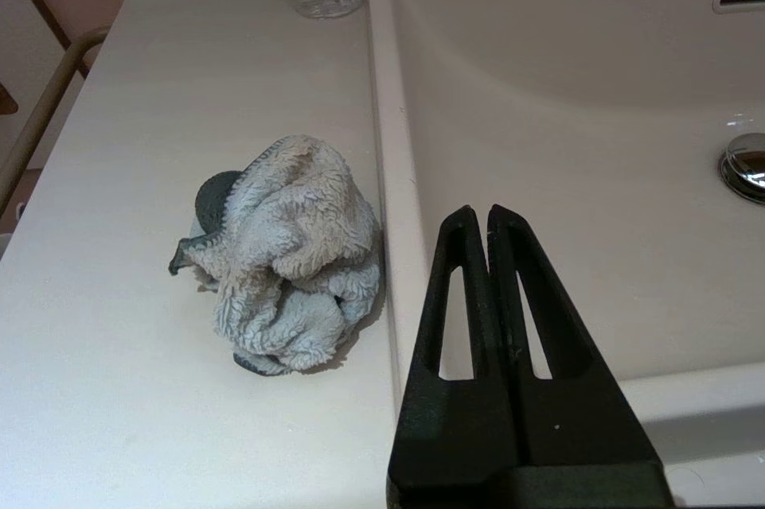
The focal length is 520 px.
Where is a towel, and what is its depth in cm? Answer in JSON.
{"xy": [286, 252], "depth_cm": 21.2}
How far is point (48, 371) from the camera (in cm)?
25.3
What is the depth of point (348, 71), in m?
0.429
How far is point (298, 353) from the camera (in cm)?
23.3
